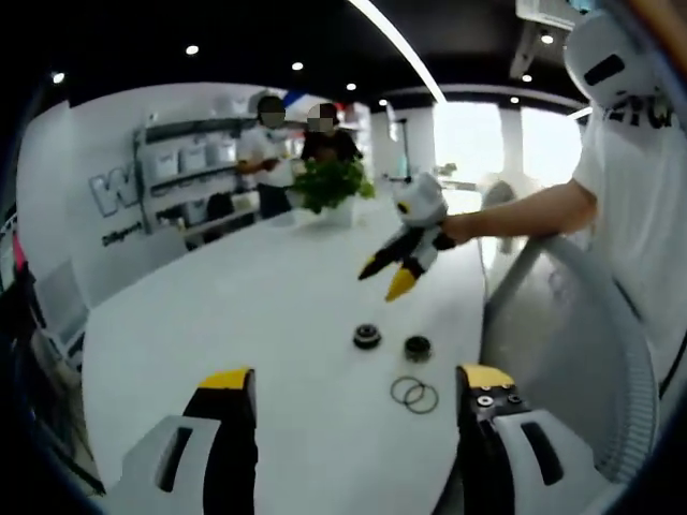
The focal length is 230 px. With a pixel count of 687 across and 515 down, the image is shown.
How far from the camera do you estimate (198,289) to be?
0.563 m

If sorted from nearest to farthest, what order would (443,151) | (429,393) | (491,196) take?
(429,393), (491,196), (443,151)

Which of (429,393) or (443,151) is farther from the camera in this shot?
(443,151)

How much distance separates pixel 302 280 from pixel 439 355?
374 mm

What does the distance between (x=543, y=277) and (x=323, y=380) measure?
1.192 ft

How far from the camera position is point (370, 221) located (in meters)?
1.022

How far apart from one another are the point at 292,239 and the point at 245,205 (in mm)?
1899

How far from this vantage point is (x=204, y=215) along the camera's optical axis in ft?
6.424

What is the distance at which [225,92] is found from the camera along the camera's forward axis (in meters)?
2.005

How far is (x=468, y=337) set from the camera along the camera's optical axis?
325mm

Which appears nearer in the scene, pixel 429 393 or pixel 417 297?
pixel 429 393

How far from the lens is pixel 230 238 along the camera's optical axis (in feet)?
3.348

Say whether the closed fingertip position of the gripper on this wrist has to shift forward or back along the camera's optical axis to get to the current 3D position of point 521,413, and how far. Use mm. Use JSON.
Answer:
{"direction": "back", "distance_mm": 62}

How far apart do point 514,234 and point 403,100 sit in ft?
18.669

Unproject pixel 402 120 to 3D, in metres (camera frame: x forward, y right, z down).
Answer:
(1.926, 0.508, -1.432)

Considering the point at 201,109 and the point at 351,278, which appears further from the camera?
the point at 201,109

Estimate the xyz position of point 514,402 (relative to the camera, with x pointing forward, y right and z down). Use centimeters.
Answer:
(6.1, 6.5, 5.5)

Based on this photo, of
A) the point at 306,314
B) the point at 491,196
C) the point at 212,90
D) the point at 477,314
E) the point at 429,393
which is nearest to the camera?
the point at 429,393

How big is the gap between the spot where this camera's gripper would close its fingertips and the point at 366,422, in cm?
16.6

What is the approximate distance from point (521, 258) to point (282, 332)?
455 mm

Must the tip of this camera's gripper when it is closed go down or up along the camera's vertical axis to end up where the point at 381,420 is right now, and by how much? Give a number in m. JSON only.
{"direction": "down", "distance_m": 0.125}

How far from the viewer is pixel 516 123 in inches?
127.57

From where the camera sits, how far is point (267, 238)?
938 millimetres

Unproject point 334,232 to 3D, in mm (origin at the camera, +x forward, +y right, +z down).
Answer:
(911, -67, -127)

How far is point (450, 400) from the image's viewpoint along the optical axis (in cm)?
23.0

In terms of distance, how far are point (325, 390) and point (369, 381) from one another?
0.197 ft

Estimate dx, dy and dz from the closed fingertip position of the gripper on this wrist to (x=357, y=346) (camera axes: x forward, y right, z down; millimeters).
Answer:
(222, 7, 68)
